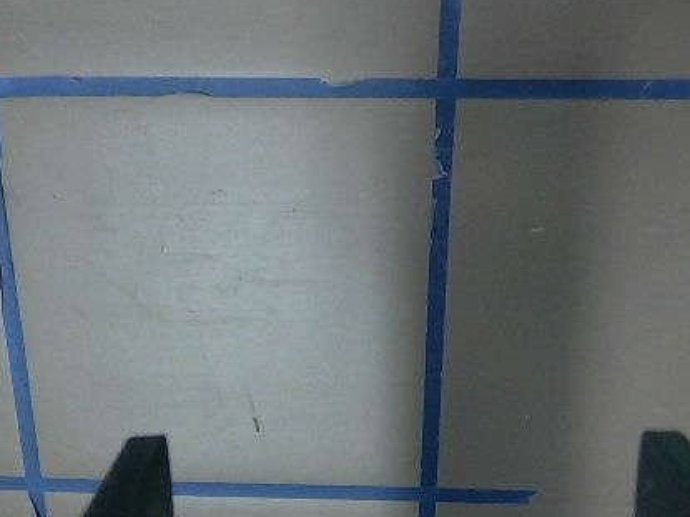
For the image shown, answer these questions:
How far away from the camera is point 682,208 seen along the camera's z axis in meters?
0.41

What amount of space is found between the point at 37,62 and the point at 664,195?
0.33 metres

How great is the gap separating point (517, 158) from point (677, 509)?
0.29 metres

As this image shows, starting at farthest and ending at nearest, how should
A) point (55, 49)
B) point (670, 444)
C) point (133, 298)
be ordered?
point (133, 298)
point (55, 49)
point (670, 444)

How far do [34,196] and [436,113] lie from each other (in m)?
0.22

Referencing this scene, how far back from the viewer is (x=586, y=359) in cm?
43.4

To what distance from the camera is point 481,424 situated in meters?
0.45

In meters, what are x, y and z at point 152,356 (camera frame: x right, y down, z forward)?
(-0.110, 0.056, 0.443)

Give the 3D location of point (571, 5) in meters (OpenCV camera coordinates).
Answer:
(0.111, -0.124, 0.382)

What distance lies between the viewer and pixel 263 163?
40.9 cm

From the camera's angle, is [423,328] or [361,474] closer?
[423,328]

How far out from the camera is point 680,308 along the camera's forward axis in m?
0.42

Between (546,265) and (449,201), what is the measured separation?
0.06m

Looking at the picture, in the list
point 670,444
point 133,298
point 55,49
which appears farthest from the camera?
point 133,298

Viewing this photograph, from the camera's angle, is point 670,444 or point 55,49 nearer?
point 670,444

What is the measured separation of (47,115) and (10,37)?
0.04 metres

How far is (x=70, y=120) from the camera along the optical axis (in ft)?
1.33

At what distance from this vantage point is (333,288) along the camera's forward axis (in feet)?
1.40

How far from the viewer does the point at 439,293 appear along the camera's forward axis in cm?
42.6

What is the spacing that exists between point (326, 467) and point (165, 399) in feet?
0.34

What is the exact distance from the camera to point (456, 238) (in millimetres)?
417

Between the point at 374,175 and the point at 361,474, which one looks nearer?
the point at 374,175

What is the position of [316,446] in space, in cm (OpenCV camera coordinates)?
(-1.7, 11.0, 45.5)
